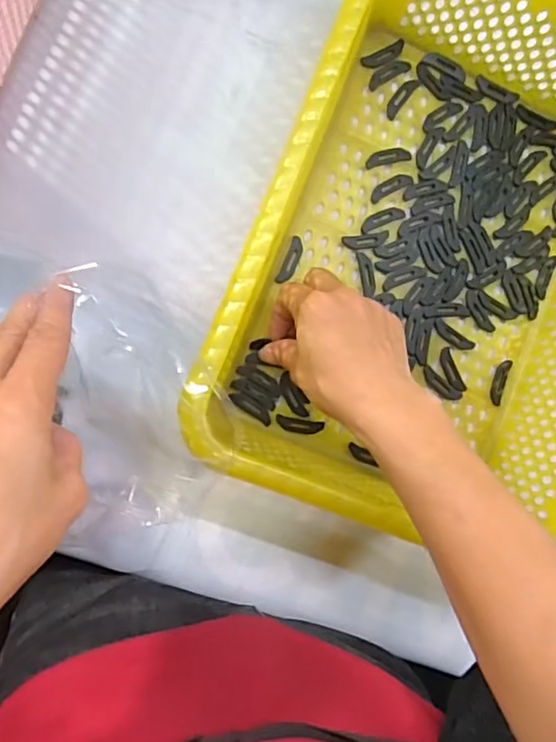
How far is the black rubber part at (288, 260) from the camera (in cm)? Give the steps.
Edges: (299, 237), (279, 284)
True size ≈ 3.7 cm
Size in the image = √((299 − 279)² + (284 − 237)²) = 51 px
Focal length ≈ 590 px
Distance = focal length × true size ÷ size in the image = 590 × 3.7 ÷ 51 = 42.8 cm
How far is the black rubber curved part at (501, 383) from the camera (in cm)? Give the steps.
Edges: (507, 360), (493, 405)
True size ≈ 3.6 cm
Size in the image = √((507 − 493)² + (405 − 360)²) = 47 px
Distance = focal length × true size ÷ size in the image = 590 × 3.6 ÷ 47 = 45.2 cm
